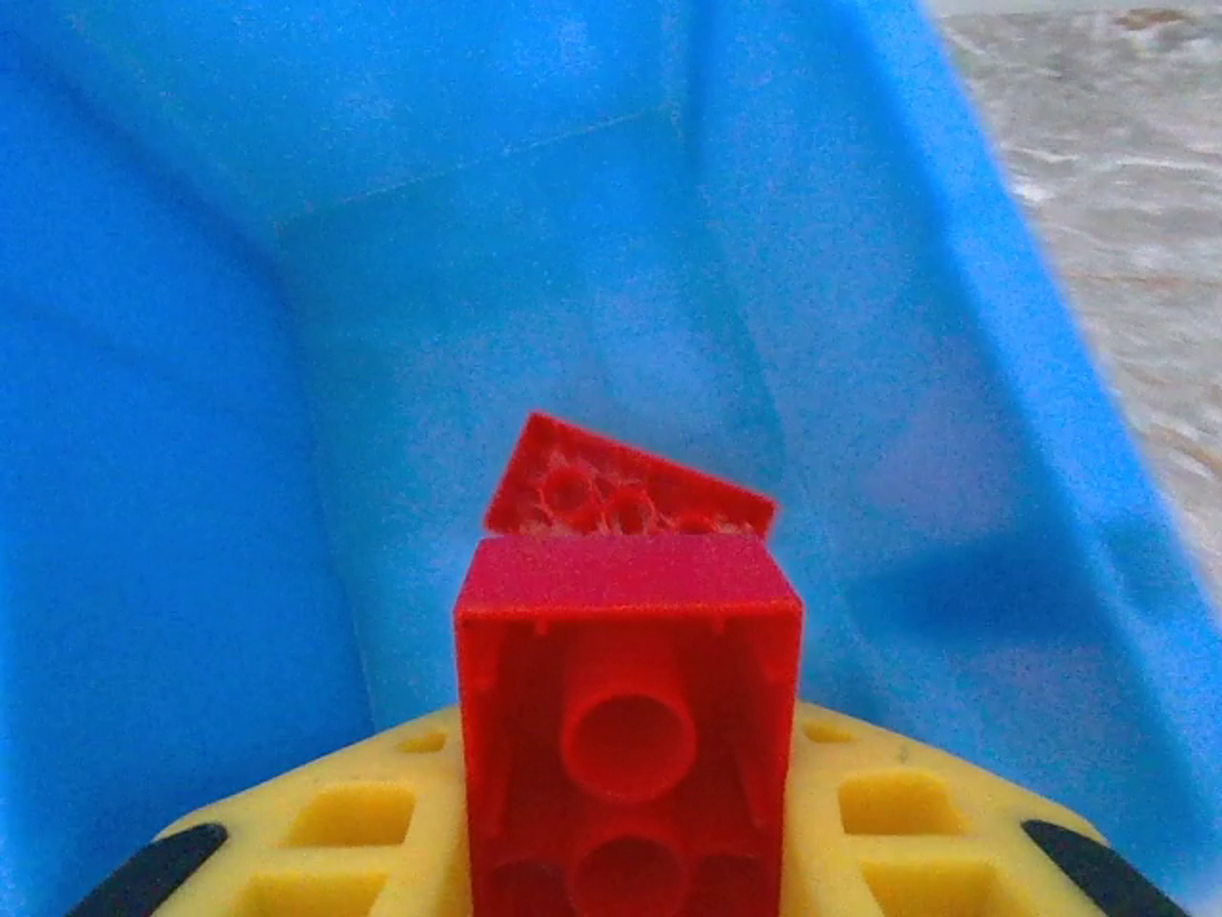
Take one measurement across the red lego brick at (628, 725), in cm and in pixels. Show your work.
True size ~ 2.8 cm
Edges: (464, 725), (791, 725)
Apparent size = 791 - 464 = 327 px
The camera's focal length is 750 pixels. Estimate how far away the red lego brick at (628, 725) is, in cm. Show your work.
Depth = focal length * true size / apparent size = 750 * 2.8 / 327 = 6.4 cm
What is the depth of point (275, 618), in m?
0.16
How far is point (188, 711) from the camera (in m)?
0.12
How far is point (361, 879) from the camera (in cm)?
5.8
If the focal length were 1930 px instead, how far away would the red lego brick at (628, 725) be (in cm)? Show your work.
Depth = focal length * true size / apparent size = 1930 * 2.8 / 327 = 16.5 cm
